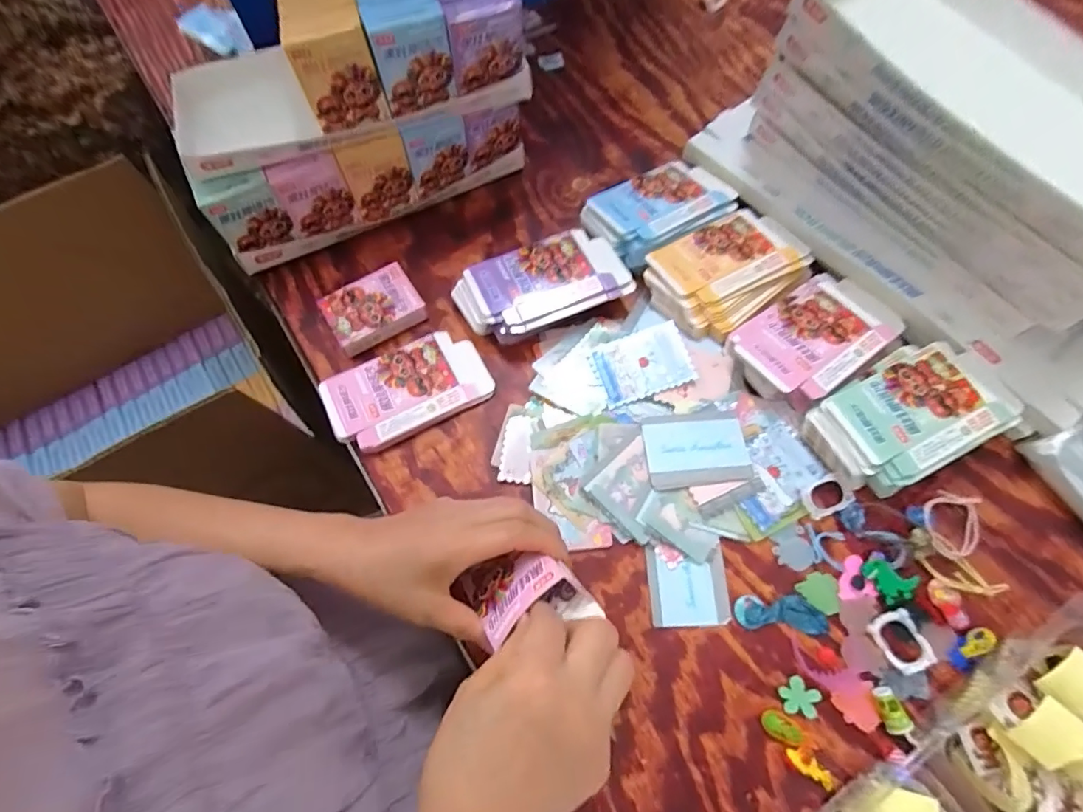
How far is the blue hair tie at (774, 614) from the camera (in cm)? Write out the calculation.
Edges: (732, 610), (828, 619)
Real span ~ 7.7 cm
Span in the image = sqrt((828 - 732)**2 + (619 - 610)**2) = 96 px
Focal length ~ 500 px
Distance = focal length * real span / span in the image = 500 * 7.7 / 96 = 40.1 cm
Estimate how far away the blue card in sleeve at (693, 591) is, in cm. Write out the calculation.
Edges: (648, 585), (727, 585)
Real span ~ 6.5 cm
Span in the image = 727 - 648 = 79 px
Distance = focal length * real span / span in the image = 500 * 6.5 / 79 = 41.1 cm
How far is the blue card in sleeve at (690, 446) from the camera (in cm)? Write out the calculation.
Edges: (645, 457), (746, 444)
Real span ~ 9.0 cm
Span in the image = sqrt((746 - 645)**2 + (457 - 444)**2) = 102 px
Distance = focal length * real span / span in the image = 500 * 9.0 / 102 = 44.1 cm
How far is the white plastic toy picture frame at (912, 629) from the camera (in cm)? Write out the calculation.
Edges: (882, 613), (922, 672)
Real span ~ 5.5 cm
Span in the image = sqrt((922 - 882)**2 + (672 - 613)**2) = 71 px
Distance = focal length * real span / span in the image = 500 * 5.5 / 71 = 38.7 cm
